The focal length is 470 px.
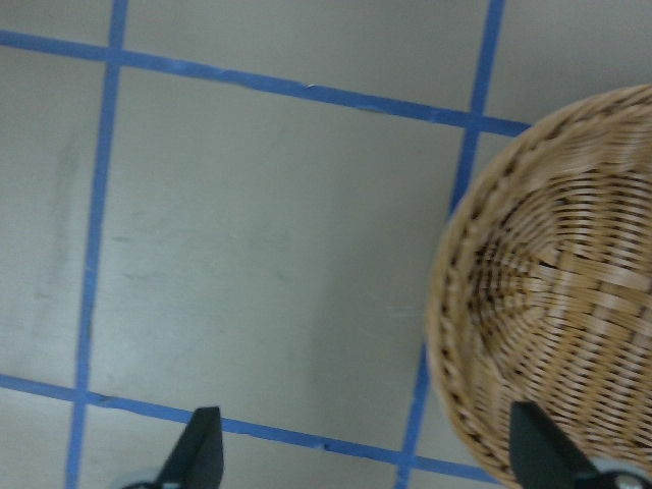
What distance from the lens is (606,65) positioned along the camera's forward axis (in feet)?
0.959

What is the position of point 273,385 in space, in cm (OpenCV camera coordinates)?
(-3.8, 9.8, 32.9)

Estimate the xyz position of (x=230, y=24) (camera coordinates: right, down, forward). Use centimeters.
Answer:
(-6.1, -13.8, 29.8)

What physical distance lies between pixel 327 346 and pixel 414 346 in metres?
0.059

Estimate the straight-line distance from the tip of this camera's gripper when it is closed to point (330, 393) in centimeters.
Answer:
17.5

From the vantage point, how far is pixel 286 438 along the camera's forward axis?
33.5 centimetres

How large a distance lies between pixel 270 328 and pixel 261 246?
0.057 m

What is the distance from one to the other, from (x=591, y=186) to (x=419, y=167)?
0.357 ft

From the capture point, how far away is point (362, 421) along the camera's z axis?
0.331 metres

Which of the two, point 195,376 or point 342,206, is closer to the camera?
point 342,206

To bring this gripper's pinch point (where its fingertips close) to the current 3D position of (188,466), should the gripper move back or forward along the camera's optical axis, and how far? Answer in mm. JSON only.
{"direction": "back", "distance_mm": 47}

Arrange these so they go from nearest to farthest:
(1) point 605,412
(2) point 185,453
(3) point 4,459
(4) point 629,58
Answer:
(2) point 185,453, (4) point 629,58, (1) point 605,412, (3) point 4,459

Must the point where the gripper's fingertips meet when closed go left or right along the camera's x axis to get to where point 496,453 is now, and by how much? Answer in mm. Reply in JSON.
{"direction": "right", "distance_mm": 80}

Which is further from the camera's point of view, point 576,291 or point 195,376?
point 195,376

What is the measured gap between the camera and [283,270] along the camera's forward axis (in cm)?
31.8

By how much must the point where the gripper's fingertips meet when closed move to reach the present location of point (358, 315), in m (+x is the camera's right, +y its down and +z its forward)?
(0.008, -0.010, 0.160)

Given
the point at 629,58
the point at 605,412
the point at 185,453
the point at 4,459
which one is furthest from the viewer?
the point at 4,459

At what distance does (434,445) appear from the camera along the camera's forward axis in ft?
1.086

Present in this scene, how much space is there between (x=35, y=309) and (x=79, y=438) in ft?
0.326

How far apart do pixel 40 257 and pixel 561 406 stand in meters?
0.369

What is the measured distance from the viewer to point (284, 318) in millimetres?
322

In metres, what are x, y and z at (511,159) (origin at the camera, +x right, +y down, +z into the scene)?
(0.093, -0.043, 0.239)

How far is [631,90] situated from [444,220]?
12.2 cm

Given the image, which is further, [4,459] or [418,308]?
[4,459]

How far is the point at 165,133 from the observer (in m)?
0.309

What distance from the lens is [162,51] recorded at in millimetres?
302

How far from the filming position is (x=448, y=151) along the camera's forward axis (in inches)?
11.92
